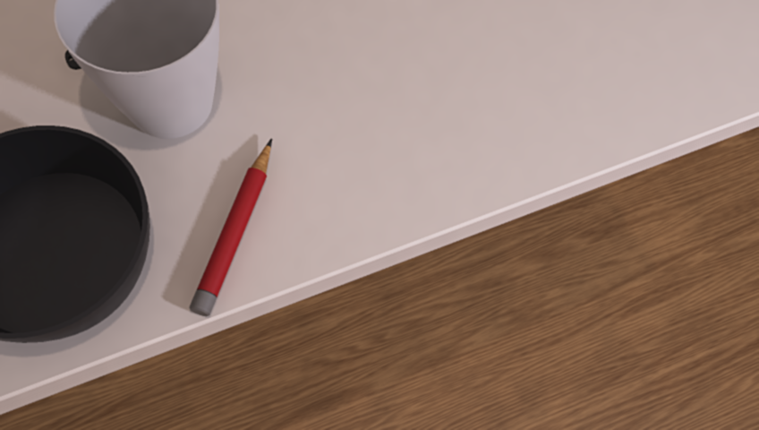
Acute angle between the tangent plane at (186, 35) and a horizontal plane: 79°
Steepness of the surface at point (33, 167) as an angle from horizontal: 72°
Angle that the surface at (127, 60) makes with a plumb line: 12°
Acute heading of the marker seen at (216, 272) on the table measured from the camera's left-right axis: 73°
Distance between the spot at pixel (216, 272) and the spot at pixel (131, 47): 7 inches
